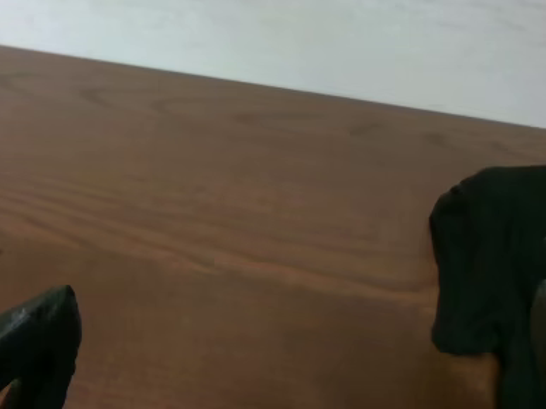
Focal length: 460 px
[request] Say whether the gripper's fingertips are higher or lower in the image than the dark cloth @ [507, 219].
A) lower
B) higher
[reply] A) lower
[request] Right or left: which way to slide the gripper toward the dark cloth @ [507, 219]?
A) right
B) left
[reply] A) right
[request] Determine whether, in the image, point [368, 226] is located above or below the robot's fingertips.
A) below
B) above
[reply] B) above
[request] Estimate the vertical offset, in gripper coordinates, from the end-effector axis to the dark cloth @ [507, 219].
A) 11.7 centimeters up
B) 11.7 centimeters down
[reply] B) 11.7 centimeters down
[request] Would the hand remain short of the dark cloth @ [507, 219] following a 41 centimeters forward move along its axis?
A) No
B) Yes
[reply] A) No
